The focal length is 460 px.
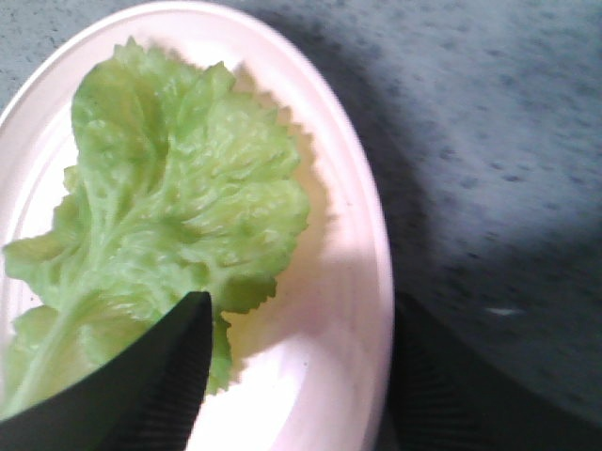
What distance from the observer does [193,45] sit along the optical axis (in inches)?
6.65

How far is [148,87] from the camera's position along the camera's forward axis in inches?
6.73

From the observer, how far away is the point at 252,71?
5.92 inches

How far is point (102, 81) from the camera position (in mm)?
172

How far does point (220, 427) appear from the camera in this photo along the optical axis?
15.1 centimetres

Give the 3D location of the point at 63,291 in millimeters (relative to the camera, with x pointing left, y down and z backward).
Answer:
(84, 28, -166)

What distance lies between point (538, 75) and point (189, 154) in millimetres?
106

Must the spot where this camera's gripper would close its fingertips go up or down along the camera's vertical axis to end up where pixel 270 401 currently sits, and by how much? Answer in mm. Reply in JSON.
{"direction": "down", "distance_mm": 27}

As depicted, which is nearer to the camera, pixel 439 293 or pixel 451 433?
pixel 451 433

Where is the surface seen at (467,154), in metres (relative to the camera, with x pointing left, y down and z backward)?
(-0.047, -0.016, -0.133)

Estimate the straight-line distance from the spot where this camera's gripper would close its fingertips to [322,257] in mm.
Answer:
24

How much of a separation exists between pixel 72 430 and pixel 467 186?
0.110 metres

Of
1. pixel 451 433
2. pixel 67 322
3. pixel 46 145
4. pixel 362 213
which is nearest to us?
pixel 451 433

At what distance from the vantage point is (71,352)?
16.0 centimetres

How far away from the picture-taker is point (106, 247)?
6.30 inches

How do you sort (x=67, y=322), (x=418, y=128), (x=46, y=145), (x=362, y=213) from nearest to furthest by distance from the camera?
1. (x=362, y=213)
2. (x=418, y=128)
3. (x=67, y=322)
4. (x=46, y=145)

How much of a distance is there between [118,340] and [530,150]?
0.139m

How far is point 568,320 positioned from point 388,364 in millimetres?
46

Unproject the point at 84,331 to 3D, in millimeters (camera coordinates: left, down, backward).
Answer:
(74, 41, -160)

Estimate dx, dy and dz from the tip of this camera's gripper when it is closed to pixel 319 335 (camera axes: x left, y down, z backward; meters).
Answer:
(-0.005, 0.006, -0.014)

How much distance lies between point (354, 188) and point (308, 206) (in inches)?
0.87

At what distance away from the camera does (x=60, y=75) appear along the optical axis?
0.196 m

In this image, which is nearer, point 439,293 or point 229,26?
point 439,293

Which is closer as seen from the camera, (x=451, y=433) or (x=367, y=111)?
(x=451, y=433)

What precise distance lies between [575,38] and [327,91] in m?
0.066

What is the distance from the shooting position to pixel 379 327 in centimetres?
10.9

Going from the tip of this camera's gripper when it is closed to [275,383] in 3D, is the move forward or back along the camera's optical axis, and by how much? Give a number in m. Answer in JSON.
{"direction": "forward", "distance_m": 0.021}
